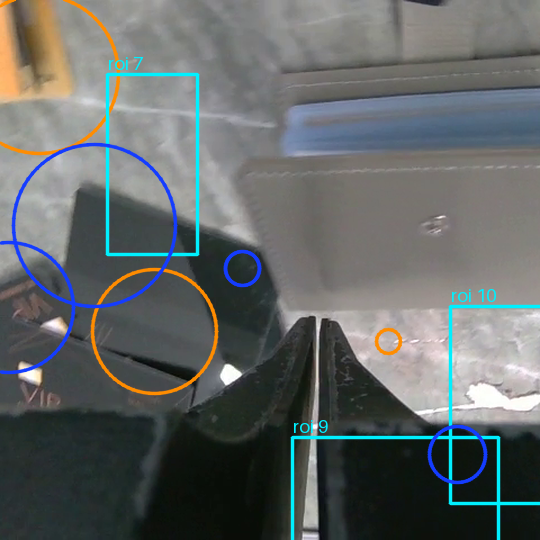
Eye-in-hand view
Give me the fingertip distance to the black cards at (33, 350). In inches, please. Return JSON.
{"estimate_in": 5.7}
